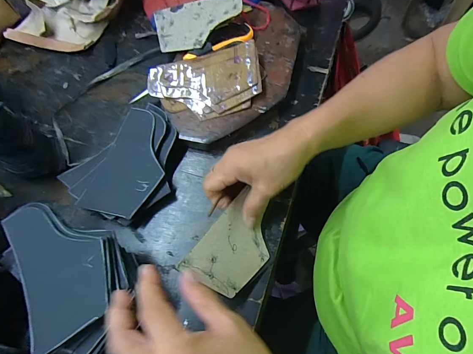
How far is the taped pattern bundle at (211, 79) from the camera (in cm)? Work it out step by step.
Edge pixels: (148, 94), (259, 62)
Actual span: about 15.8 cm
Apparent span = sqrt((259 - 148)^2 + (94 - 62)^2) = 116 px
Focal length: about 290 px
Depth = focal length * actual span / apparent span = 290 * 15.8 / 116 = 39.5 cm
